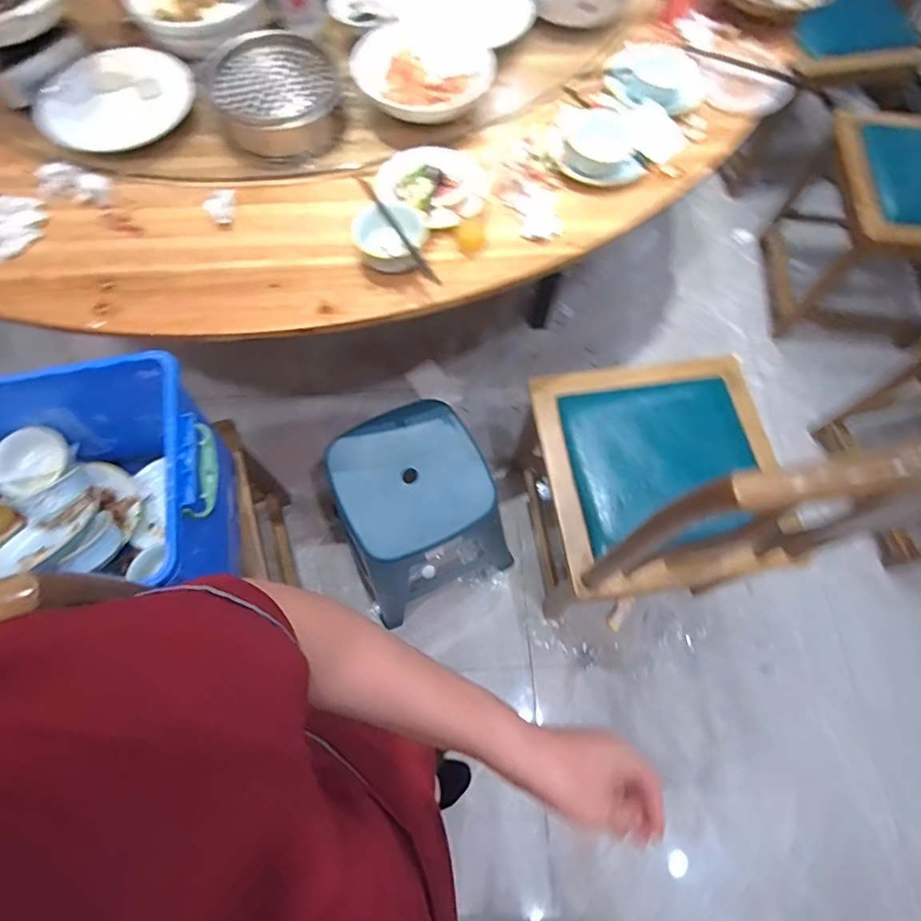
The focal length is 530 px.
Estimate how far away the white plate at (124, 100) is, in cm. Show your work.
Edges: (32, 119), (196, 87)
True span ≈ 28.9 cm
Span in the image = √((196 − 32)² + (119 − 87)²) = 167 px
Distance from the camera = focal length × true span ÷ span in the image = 530 × 28.9 ÷ 167 = 91.7 cm
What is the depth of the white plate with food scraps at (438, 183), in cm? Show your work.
Edges: (373, 186), (489, 186)
True span ≈ 19.3 cm
Span in the image = 489 − 373 = 116 px
Distance from the camera = focal length × true span ÷ span in the image = 530 × 19.3 ÷ 116 = 88.2 cm
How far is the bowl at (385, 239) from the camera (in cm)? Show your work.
Edges: (350, 234), (428, 234)
True span ≈ 12.1 cm
Span in the image = 428 − 350 = 78 px
Distance from the camera = focal length × true span ÷ span in the image = 530 × 12.1 ÷ 78 = 82.2 cm
